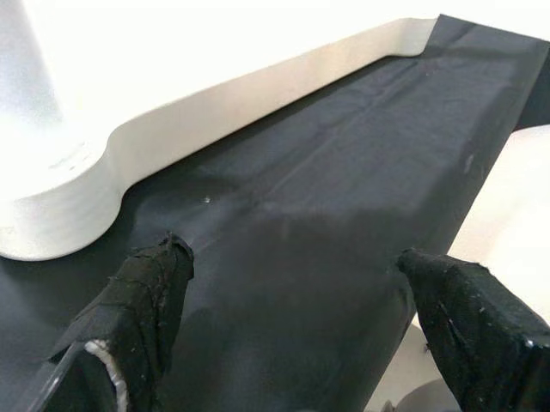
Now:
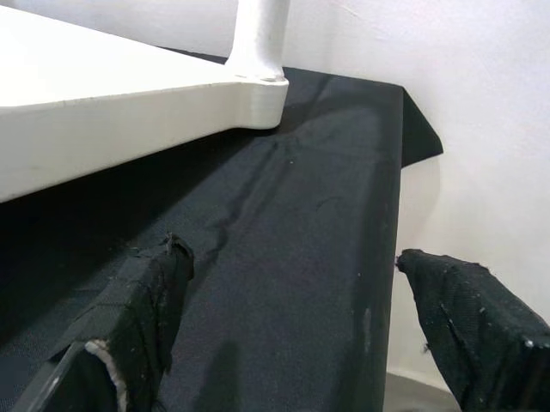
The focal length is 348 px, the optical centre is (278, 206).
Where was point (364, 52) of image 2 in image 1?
out of view
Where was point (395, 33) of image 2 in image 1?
out of view
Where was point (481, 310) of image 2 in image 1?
on the gripper
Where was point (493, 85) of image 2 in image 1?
out of view
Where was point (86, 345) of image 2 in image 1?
on the gripper
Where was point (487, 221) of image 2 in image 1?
out of view
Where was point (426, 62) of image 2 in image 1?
out of view
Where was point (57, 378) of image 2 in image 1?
on the gripper
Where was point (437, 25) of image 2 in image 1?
out of view
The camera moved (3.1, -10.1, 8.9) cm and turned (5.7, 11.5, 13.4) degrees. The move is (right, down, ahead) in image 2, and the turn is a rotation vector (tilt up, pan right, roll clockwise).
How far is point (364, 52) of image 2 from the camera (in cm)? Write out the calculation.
Same point in image 1: out of view, so can't triangulate
Depth ≈ 48.0 cm
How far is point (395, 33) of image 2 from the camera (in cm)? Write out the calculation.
Same point in image 1: out of view, so can't triangulate
Depth ≈ 45.8 cm
